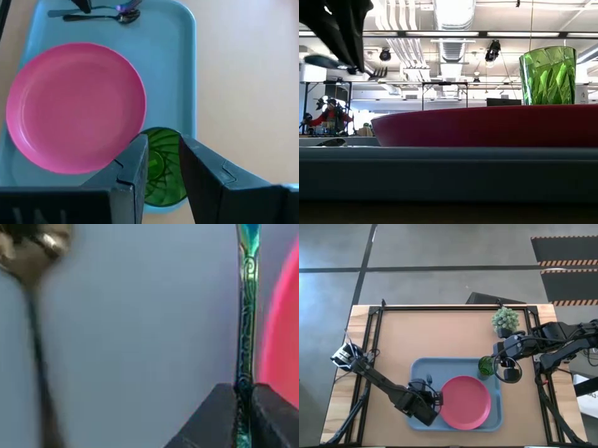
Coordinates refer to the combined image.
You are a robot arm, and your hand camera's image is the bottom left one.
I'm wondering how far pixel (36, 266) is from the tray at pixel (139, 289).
45mm.
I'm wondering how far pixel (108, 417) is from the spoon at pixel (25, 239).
86mm.
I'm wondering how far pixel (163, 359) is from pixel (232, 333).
37mm.
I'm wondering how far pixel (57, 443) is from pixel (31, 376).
33mm.
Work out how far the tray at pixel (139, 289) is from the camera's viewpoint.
190mm.
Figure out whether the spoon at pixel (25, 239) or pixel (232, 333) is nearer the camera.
The spoon at pixel (25, 239).
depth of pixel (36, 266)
177mm.
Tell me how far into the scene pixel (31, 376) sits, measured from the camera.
186mm.
